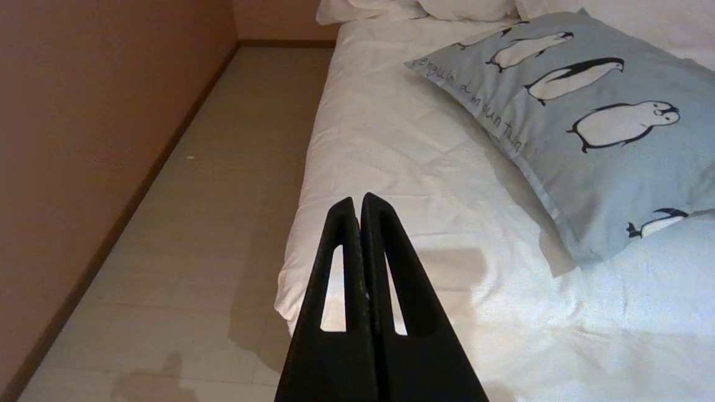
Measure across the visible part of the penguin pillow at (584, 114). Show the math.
Real size ≈ 25.7 cm
Endpoints: (521, 170), (660, 49)
Size in the image = √((660 − 521)² + (170 − 49)²) = 184 px
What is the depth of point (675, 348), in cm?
45.9
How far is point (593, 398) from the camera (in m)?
0.441
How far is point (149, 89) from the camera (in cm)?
145.0
